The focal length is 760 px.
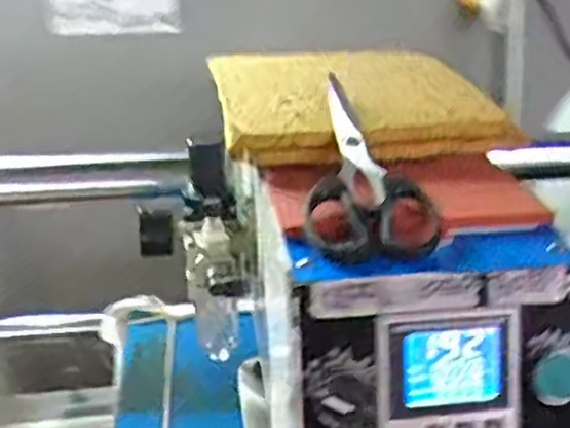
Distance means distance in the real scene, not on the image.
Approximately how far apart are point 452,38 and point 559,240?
65.5 cm

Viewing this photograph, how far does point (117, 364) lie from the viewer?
764 mm

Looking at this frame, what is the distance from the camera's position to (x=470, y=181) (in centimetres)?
47.0

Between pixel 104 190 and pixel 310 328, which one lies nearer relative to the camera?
pixel 310 328

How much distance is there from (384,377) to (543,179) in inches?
19.79

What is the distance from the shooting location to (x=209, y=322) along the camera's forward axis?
1.893 feet

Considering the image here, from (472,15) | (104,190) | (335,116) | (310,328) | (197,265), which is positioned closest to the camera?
(310,328)

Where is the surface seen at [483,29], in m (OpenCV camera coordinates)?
(0.259, -0.240, 0.987)

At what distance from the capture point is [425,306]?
0.369 m

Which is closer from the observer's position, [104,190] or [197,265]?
[197,265]

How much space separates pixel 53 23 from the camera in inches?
37.63

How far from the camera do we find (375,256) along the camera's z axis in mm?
385

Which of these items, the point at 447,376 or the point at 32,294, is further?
the point at 32,294

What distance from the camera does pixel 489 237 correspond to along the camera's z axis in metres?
0.410

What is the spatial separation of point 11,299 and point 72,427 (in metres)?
0.262

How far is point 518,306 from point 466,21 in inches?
27.64

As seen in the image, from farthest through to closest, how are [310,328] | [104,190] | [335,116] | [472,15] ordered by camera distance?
[472,15], [104,190], [335,116], [310,328]

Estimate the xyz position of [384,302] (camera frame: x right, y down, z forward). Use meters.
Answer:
(0.048, 0.043, 0.368)

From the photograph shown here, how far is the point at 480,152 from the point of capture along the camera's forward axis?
493 millimetres

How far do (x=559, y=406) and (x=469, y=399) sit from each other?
4.6cm

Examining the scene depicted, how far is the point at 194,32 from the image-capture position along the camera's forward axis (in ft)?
4.337

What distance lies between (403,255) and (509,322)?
0.204ft

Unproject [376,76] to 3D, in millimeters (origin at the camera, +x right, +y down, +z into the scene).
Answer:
(68, -101, 561)
